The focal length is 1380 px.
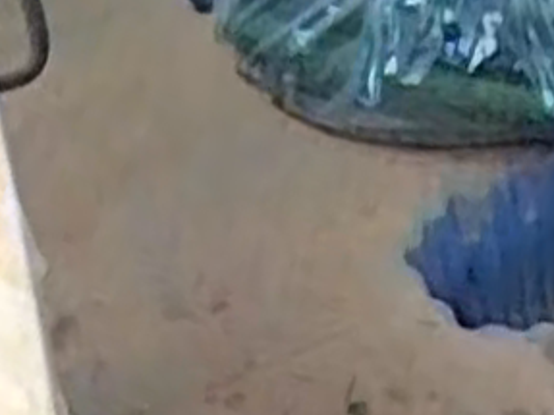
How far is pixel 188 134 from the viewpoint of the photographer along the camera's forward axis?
3.586ft

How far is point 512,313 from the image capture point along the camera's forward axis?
110.3cm

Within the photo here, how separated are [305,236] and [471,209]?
0.151m

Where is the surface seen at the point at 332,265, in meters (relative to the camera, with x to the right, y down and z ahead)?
(0.037, 0.038, 0.914)

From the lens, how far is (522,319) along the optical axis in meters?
1.108

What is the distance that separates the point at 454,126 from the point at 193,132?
227 millimetres

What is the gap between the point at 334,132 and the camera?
102.0 cm

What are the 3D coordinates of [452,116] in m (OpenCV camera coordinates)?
(0.122, -0.063, 0.957)

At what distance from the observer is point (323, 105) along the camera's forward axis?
1.014 metres

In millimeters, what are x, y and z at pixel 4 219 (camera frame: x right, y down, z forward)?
(-76, 3, 405)

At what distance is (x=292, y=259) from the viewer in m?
0.925

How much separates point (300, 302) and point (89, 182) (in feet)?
0.696

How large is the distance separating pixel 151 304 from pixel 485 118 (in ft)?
0.863

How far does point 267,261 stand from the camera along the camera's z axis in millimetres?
923

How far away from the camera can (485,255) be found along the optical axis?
41.73 inches

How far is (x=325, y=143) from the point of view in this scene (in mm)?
1024

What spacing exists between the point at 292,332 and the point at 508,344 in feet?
0.448
